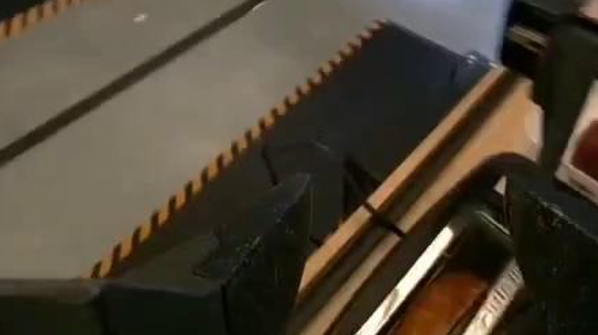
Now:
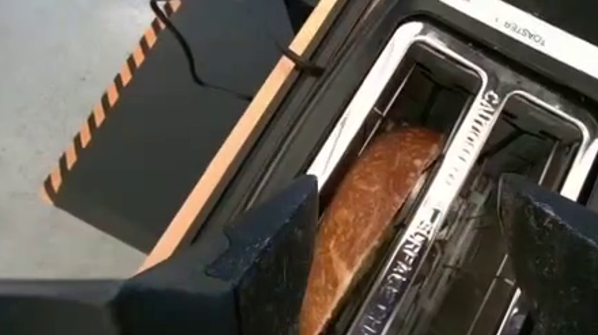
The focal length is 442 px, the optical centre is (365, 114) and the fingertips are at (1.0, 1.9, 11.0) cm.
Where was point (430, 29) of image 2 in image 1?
[484, 207]
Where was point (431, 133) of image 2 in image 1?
[480, 275]
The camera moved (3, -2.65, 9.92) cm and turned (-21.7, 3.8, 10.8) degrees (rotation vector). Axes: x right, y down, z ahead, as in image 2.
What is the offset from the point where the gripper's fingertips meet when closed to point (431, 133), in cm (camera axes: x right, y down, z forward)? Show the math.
In image 1: (480, 275)
Lens distortion: small
Corrected for the turn = (480, 275) rotated by (21.7, -3.8, -10.8) degrees = (455, 81)
Disparity in y = 81 − 133 = -52 px
Pixels from centre = 81 − 114 = -33 px
Depth = (focal length × move down − pixels from centre × move ahead) / disparity = (442 × (-2.65) − (-33) × 9.92) / (-52) = (-1171.3 − (-327.36)) / (-52) = -843.94 / (-52) = 16.2 cm
Right of the camera = (x − centre x) × depth / focal length = (431 − 365) × 16.2 / 442 = 2.4 cm
Down from the camera = (y − centre y) × depth / focal length = (133 − 114) × 16.2 / 442 = 0.7 cm
From the fingertips = (right, down, depth) − fingertips = (2.4, 0.7, 16.2) − (1.0, 1.9, 11.0) = (1.4, -1.2, 5.2) cm
Between the fingers? no
